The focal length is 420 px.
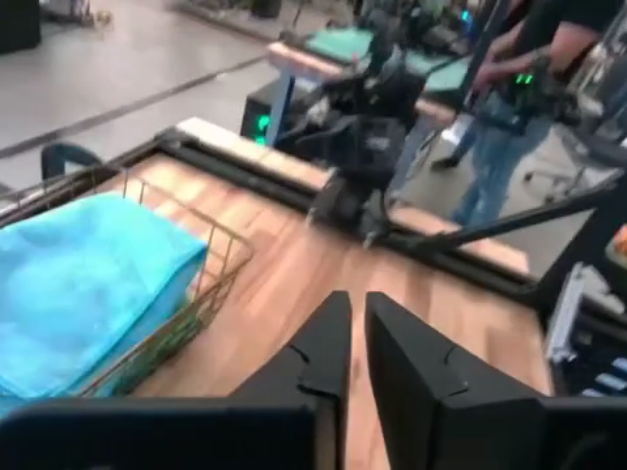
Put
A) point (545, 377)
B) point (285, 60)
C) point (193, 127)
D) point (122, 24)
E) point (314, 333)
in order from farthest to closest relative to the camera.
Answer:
point (122, 24) → point (285, 60) → point (193, 127) → point (545, 377) → point (314, 333)

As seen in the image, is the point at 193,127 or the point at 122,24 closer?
the point at 193,127

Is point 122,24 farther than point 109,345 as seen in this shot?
Yes

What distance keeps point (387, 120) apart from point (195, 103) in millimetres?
2895

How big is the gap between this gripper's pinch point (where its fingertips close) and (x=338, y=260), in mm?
574

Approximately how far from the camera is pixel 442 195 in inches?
117.87

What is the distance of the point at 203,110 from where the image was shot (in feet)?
10.27

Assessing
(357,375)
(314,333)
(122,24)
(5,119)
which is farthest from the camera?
(122,24)

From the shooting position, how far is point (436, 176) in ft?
10.71

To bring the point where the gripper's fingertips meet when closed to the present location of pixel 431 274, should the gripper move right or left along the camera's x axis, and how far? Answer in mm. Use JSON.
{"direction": "right", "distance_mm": 191}

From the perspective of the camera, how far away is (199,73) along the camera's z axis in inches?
144.90

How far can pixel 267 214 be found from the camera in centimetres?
73.4

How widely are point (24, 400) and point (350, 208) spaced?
541 millimetres

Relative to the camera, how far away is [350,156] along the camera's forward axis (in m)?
0.59

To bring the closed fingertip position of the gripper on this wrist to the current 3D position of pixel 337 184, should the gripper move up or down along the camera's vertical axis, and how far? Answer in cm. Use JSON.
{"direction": "up", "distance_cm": 11.5}

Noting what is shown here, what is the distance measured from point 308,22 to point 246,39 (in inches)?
44.07

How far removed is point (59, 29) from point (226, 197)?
3.83 meters

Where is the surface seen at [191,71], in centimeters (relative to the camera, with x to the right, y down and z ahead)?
(-105.4, -141.7, 368.2)

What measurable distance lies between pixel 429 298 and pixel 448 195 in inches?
98.86

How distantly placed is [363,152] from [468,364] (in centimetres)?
53.0

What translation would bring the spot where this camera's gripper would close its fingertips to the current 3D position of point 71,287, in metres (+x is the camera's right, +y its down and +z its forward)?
(-0.210, 0.023, 0.238)

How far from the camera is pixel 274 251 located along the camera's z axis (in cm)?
65.7

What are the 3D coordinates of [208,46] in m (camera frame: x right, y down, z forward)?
(-1.071, -1.927, 4.346)

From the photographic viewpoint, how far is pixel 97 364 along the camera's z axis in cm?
32.0

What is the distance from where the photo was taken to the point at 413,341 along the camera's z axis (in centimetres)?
7.6

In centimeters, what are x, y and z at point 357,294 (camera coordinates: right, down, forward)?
(6.5, 8.8, 62.9)

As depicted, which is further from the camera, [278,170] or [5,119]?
[5,119]
